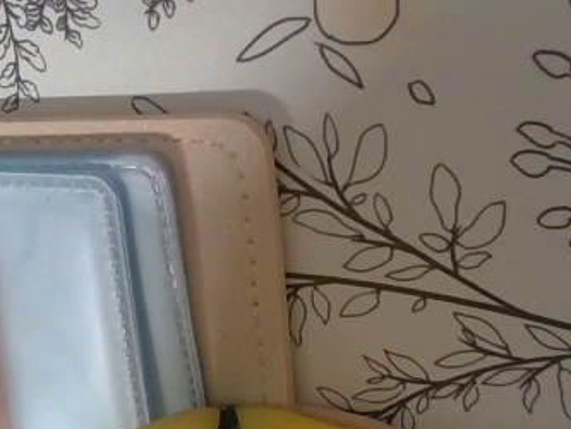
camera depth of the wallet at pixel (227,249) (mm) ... 80
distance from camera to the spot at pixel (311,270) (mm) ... 85
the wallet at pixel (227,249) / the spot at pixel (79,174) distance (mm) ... 19
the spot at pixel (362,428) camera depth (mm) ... 92
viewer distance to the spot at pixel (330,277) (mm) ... 85
